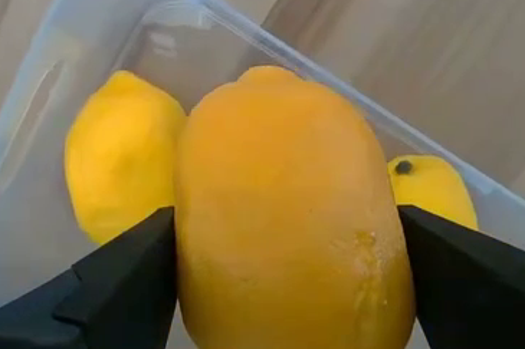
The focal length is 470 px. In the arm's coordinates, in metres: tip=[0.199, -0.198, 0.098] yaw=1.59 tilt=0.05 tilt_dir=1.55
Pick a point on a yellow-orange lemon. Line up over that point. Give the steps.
Yellow-orange lemon: at (297, 231)
Going straight down, the gripper lands at: (284, 230)
Gap right in the image: about -0.001 m
Gap up in the image: about 0.014 m
Image right, in the arm's axes = (cos(yaw), sin(yaw)) = (cos(1.59), sin(1.59)) = (-0.019, 1.000)
Image up, in the arm's axes = (-sin(yaw), cos(yaw)) = (-1.000, -0.019)
Move = gap right * image right + gap up * image up = -0.001 * (-0.019, 1.000) + 0.014 * (-1.000, -0.019) = (-0.014, -0.001) m
Target = tip + move = (0.199, -0.198) + (-0.014, -0.001) = (0.185, -0.199) m
Length of the move = sqrt((-0.014)^2 + (-0.001)^2) = 0.014 m
Lined up before moving (within 0.02 m)? 0.014 < 0.02, so yes
